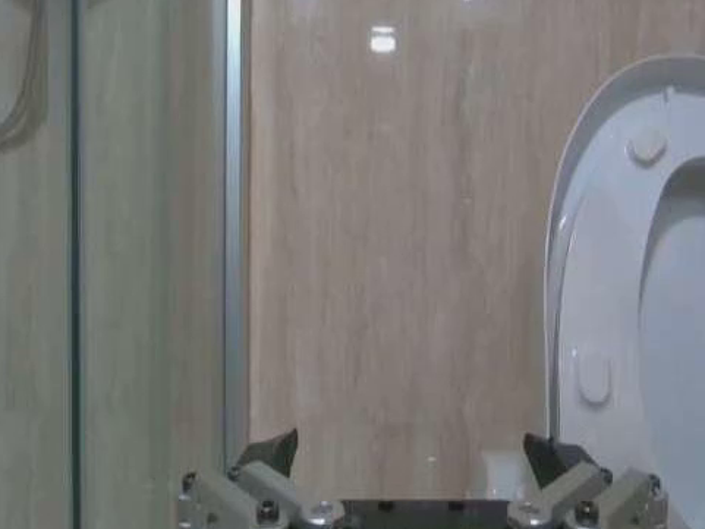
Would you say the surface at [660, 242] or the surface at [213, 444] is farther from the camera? surface at [213, 444]
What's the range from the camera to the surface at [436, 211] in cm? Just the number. 78
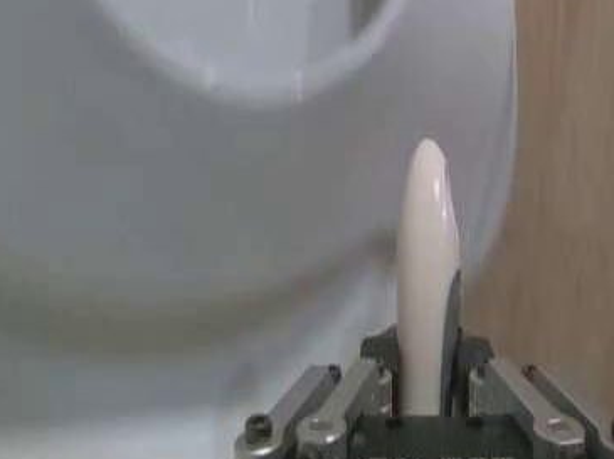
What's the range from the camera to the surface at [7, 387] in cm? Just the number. 21
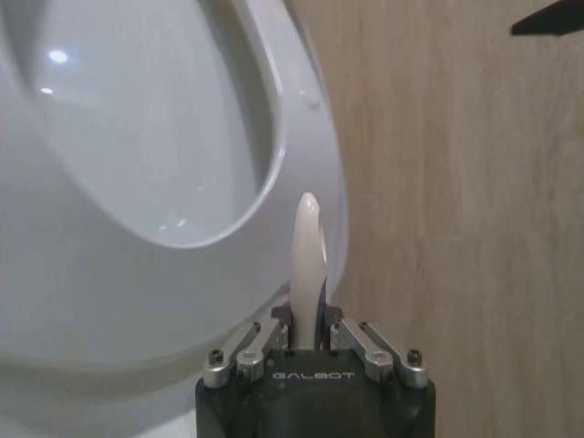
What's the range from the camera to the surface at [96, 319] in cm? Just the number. 18
